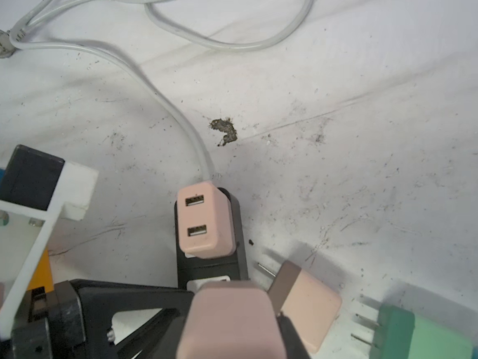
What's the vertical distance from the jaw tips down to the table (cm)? ~13.8 centimeters.
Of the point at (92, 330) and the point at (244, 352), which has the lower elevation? The point at (92, 330).
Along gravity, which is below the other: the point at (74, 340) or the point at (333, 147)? The point at (333, 147).
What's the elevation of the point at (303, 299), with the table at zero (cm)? ~2.7 centimeters.
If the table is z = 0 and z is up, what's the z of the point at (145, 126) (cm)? ~0.0 centimeters.
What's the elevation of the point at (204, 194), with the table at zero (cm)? ~7.8 centimeters.
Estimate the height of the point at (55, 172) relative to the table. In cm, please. ~11.9 centimeters.
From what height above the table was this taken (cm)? ~24.0 centimeters.
